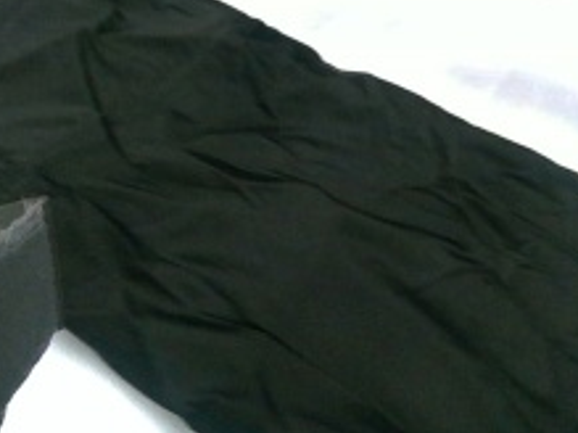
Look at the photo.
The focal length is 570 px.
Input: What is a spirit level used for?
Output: It is used to check whether a surface is perfectly horizontal or vertical.
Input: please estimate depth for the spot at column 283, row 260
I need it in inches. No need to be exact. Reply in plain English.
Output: The camera is separated from the spot at column 283, row 260 by 9 inches.
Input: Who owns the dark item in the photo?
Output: Can't tell from the photo.
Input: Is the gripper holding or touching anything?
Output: It's not clear, because the grey piece at the left edge may be part of the gripper and seems to be against or over the dark material, but no firm grip can be seen.
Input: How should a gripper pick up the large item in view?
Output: Pinch a raised fold gently and lift slowly so it doesn't snag or slip.
